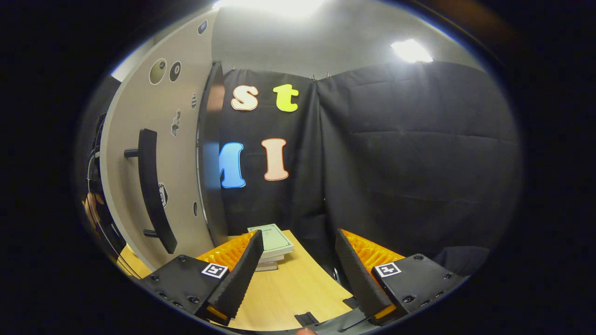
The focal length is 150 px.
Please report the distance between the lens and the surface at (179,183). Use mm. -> Depth: 232 mm.
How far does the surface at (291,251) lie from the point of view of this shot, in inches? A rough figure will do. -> Depth: 22 in.
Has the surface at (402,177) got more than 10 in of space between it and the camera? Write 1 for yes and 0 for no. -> 1
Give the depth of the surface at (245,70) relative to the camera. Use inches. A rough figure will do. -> Roughly 32 in from the viewpoint.
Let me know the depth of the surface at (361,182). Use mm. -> The depth is 795 mm.
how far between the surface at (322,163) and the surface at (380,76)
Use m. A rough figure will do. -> 0.81 m or so.
